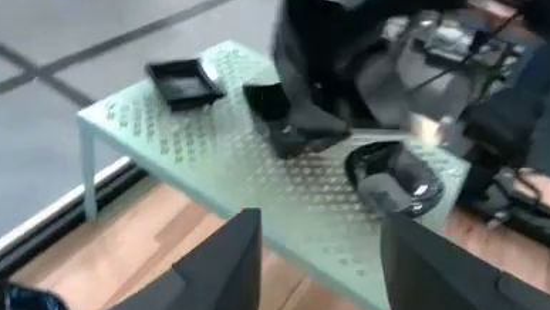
[request] Is the spot at x=277, y=239 more remote from the camera than the spot at x=499, y=296? Return a boolean.
[reply] true
[request] So how far away from us is the spot at x=36, y=57 in this picture?
[reply] Roughly 2.26m from the viewpoint.
[request] How far back from the lens is the spot at x=442, y=81?
[reply] 2.75m.
[request] What's the spatial distance between the spot at x=161, y=88 and the spot at x=442, y=81?
[reply] About 2.60m apart.
[request] Estimate how far from the lens the spot at x=139, y=7 is.
[reply] It's 2.91m away.
